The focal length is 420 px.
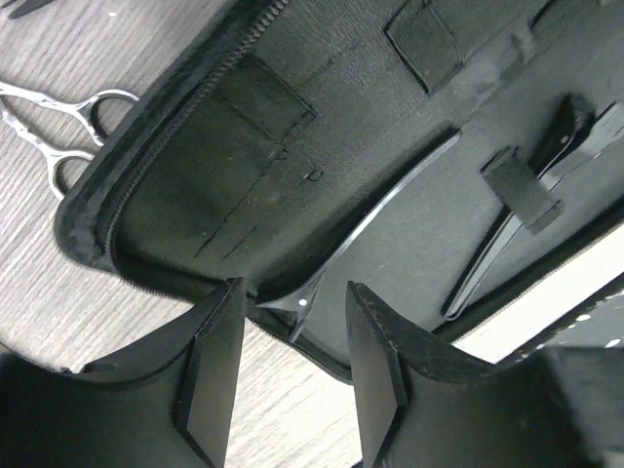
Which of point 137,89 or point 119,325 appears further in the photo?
point 119,325

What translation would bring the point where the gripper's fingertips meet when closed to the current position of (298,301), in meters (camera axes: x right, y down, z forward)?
(0.001, 0.014, 0.055)

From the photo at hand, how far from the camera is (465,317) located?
22.4cm

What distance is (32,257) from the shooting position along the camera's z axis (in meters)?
0.187

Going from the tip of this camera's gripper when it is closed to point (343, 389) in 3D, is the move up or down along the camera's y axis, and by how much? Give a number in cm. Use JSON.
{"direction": "down", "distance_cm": 6.9}

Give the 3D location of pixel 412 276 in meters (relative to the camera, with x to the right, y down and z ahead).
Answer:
(0.049, 0.021, 0.207)

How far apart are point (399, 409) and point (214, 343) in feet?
0.147

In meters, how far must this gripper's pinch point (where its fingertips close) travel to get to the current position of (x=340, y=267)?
0.054

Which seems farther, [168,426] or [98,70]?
[98,70]

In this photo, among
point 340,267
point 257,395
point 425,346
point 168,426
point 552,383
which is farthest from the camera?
point 257,395

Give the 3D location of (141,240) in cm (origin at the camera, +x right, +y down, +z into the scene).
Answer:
(-6.0, 0.2, 14.7)

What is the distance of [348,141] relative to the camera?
16.1 centimetres

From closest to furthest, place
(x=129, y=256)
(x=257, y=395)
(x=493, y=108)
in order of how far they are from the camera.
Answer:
(x=129, y=256) < (x=493, y=108) < (x=257, y=395)

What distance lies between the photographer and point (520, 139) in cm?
17.6

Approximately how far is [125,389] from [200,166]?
106mm

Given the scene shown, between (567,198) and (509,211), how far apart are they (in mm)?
28

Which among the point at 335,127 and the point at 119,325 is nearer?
the point at 335,127

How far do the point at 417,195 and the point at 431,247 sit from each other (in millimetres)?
30

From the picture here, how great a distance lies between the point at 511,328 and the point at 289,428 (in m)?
0.139

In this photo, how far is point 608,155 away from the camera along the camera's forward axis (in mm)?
186

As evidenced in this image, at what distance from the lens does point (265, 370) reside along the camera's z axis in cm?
22.7

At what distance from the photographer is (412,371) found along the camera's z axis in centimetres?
6.5

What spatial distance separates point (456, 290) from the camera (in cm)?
21.6

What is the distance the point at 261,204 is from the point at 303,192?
0.017m

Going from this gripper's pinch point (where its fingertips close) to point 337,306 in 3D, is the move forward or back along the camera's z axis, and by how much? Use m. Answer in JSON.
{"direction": "forward", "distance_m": 0.063}

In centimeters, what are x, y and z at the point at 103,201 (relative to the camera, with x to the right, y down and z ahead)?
(-5.8, -0.9, 11.5)

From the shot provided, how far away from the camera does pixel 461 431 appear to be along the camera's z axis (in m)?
0.051
